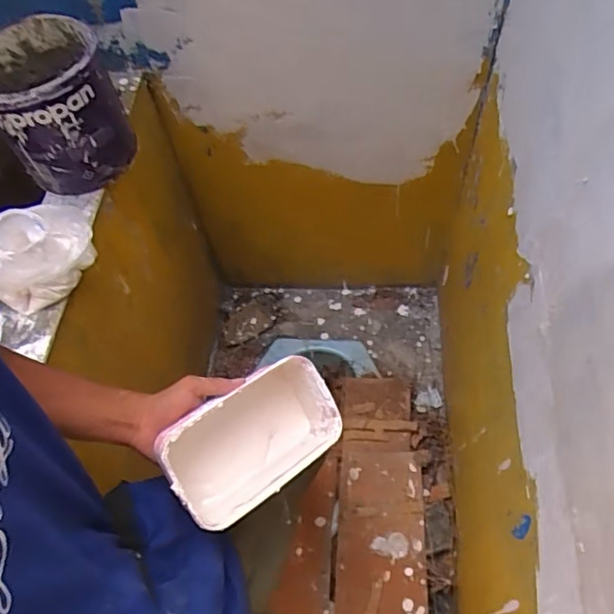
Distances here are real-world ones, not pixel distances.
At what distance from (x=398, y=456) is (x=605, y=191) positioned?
90.8 centimetres

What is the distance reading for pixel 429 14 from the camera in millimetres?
921

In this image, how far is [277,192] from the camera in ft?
4.137

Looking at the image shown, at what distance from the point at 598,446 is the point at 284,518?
0.375 metres

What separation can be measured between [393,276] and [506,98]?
68.9cm

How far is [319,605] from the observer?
1.209 metres

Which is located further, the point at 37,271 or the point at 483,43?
the point at 483,43

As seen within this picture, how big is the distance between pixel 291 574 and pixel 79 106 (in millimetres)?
1028

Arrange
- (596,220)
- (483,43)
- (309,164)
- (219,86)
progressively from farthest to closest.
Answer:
1. (309,164)
2. (219,86)
3. (483,43)
4. (596,220)

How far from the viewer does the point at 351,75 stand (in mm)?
1060

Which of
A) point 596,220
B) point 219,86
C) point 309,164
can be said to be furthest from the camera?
point 309,164

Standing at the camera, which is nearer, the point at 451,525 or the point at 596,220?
the point at 596,220

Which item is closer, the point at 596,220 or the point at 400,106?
the point at 596,220

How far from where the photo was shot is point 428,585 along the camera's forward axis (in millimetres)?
1173

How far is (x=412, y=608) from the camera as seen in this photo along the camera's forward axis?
45.56 inches

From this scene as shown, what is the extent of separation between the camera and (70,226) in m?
0.776

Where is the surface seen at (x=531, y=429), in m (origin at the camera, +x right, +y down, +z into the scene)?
(0.290, 0.158, 0.709)

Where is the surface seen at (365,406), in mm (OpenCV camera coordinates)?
(146, 244, 1359)

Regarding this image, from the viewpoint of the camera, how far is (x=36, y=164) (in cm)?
80.8

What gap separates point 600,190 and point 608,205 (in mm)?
24

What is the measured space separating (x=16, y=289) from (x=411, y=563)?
94.4cm

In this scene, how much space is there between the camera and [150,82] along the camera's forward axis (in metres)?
1.000

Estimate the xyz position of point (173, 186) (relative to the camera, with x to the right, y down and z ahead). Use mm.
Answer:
(-276, -249, 1137)
